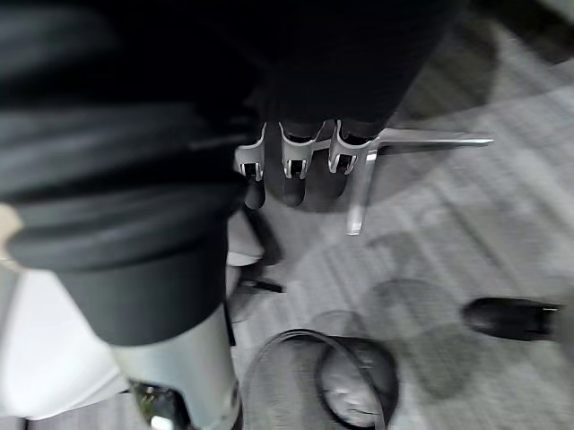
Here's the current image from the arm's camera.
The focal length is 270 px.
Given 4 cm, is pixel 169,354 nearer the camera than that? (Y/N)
N
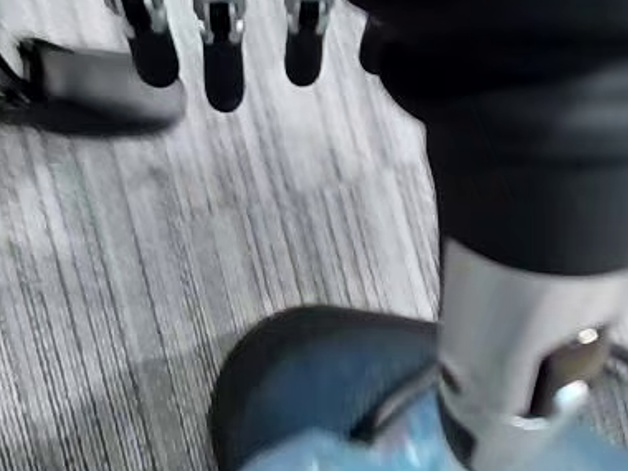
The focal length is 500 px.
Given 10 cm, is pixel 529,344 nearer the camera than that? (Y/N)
Y
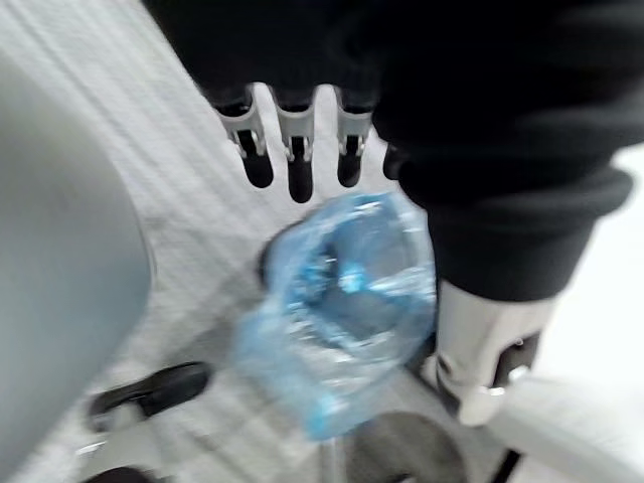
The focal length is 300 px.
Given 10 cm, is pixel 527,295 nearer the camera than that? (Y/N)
Y
